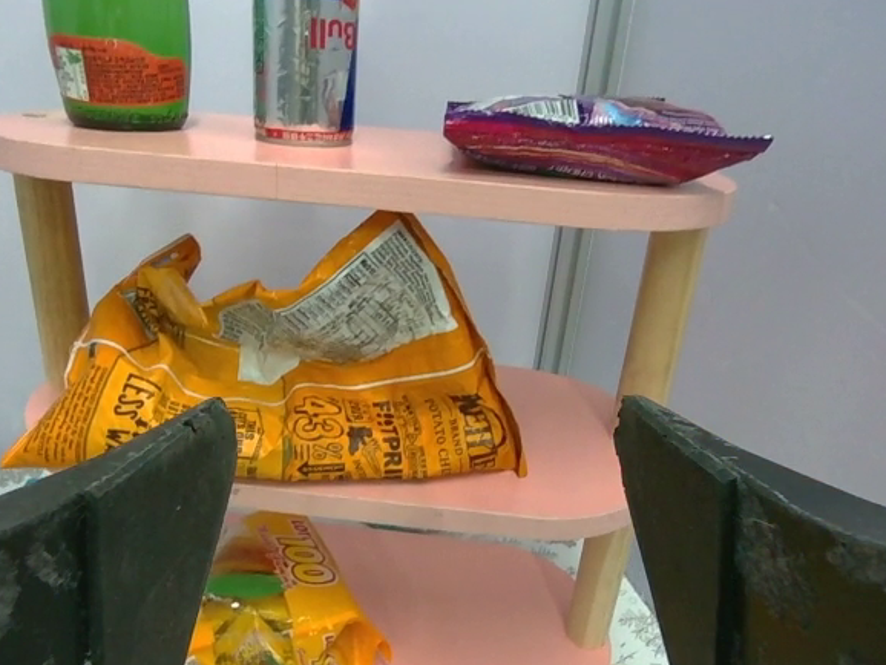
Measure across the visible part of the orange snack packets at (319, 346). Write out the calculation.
Physical size ~ 22.9 cm
Edge pixels: (71, 351), (486, 344)
Apparent size = sqrt((486 - 71)**2 + (351 - 344)**2) = 415 px
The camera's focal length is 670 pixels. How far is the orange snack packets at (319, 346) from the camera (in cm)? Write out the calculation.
Distance from the camera = focal length * physical size / apparent size = 670 * 22.9 / 415 = 37.0 cm
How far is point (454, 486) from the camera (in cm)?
35.8
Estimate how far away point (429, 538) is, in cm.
56.4
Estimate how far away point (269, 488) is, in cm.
34.3
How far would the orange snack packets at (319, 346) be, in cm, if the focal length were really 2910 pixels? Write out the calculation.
Distance from the camera = focal length * physical size / apparent size = 2910 * 22.9 / 415 = 160.6 cm
